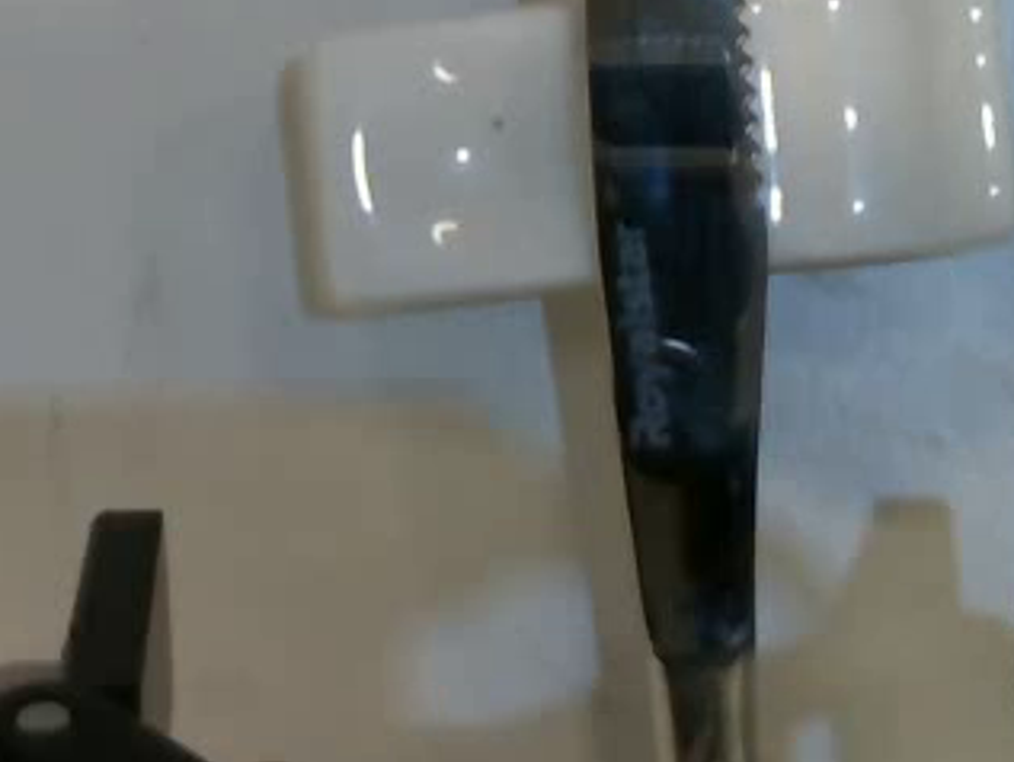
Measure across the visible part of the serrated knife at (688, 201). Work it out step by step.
Physical span ≈ 1.7 cm
Endpoints: (595, 208), (764, 197)
Apparent span = √((764 - 595)² + (208 - 197)²) = 169 px
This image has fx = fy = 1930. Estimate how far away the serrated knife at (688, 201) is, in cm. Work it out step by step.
Depth = focal length · physical span / apparent span = 1930 · 1.7 / 169 = 19.4 cm
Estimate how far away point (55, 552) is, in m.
0.230
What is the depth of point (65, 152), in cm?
23.2
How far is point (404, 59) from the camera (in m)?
0.213
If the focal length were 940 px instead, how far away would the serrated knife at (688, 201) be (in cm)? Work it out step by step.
Depth = focal length · physical span / apparent span = 940 · 1.7 / 169 = 9.5 cm
